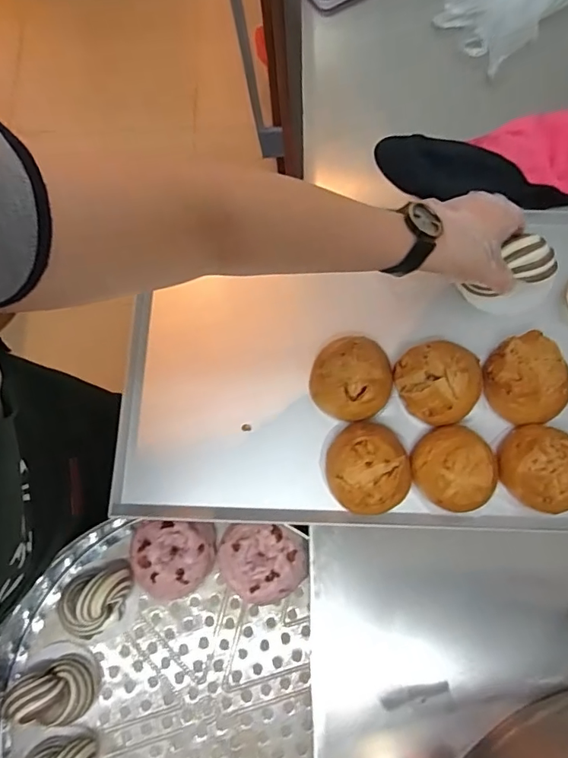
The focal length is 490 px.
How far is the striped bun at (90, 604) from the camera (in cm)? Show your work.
Opposite edges: (60, 621), (132, 570)
Real size ≈ 10.9 cm
Apparent size = sqrt((132 - 60)^2 + (621 - 570)^2) = 88 px
Distance from the camera = focal length * real size / apparent size = 490 * 10.9 / 88 = 60.7 cm
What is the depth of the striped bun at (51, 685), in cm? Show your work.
Opposite edges: (1, 708), (100, 680)
Real size ≈ 12.4 cm
Apparent size = sqrt((100 - 1)^2 + (708 - 680)^2) = 103 px
Distance from the camera = focal length * real size / apparent size = 490 * 12.4 / 103 = 59.0 cm
